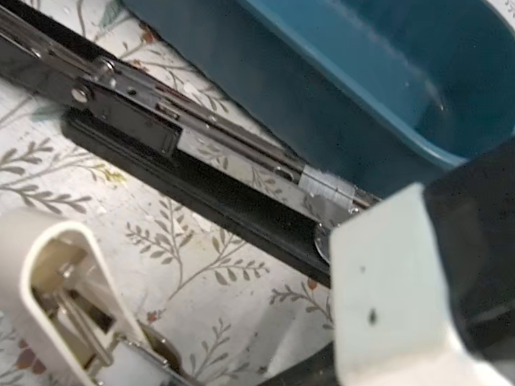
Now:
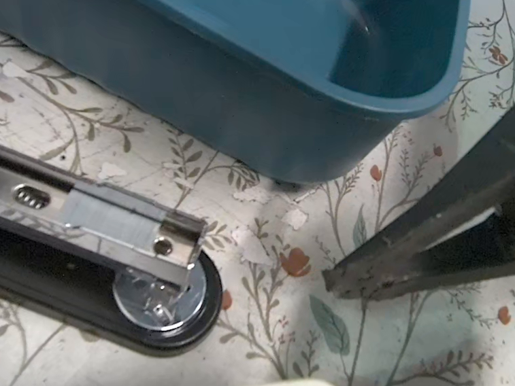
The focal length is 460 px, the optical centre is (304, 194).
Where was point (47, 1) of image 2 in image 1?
[235, 47]
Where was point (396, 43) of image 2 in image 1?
[465, 122]
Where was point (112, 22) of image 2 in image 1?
[278, 69]
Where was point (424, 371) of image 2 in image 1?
hidden
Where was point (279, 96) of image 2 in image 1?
[384, 141]
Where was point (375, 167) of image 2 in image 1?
hidden
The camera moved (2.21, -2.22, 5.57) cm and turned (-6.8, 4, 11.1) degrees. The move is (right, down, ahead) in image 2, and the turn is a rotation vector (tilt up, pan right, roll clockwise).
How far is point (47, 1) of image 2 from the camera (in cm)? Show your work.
In image 1: (235, 47)
Lens distortion: small, but non-square pixels can throw off triangulation
Depth ≈ 14.8 cm
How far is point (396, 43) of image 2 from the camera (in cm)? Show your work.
In image 1: (465, 122)
Lens distortion: small, but non-square pixels can throw off triangulation
Depth ≈ 24.5 cm
